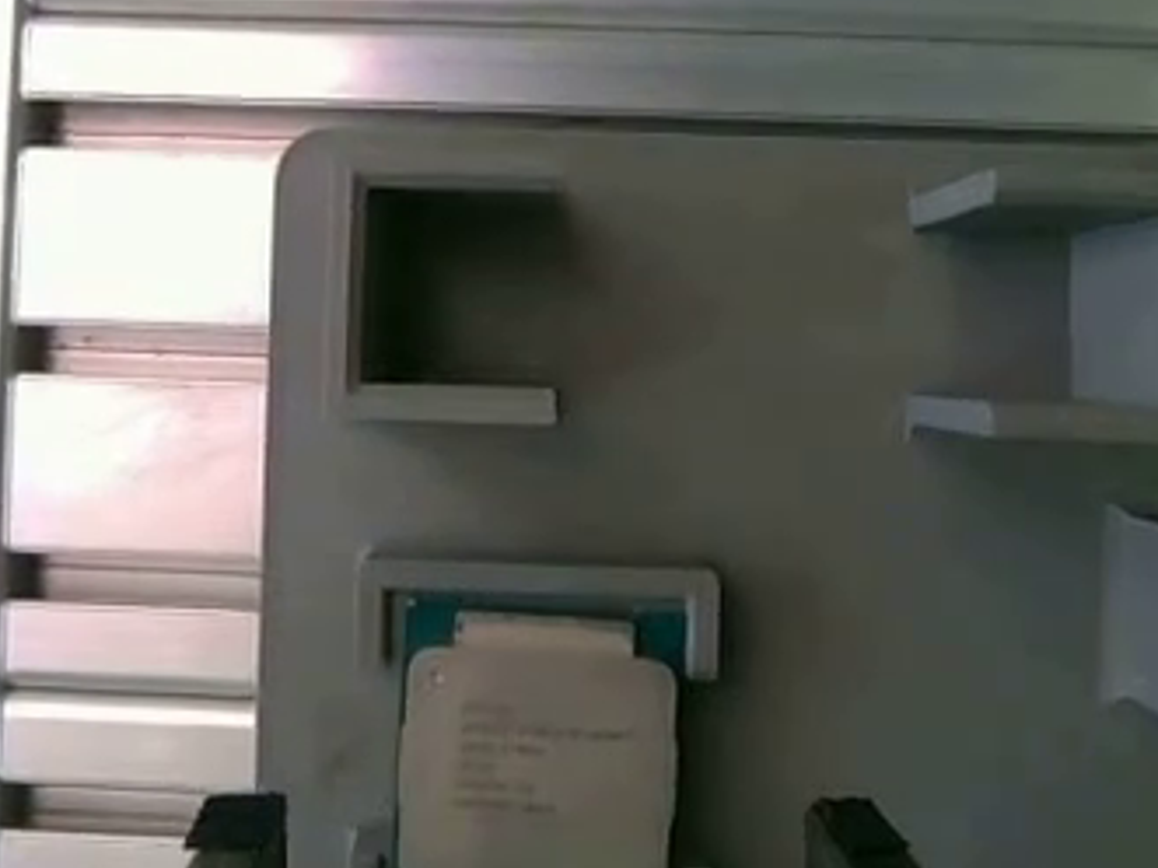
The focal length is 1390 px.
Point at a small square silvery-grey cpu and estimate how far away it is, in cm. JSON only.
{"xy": [540, 726], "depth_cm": 21.7}
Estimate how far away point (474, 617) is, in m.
0.220
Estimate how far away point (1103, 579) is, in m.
0.231
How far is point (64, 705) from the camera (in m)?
0.242
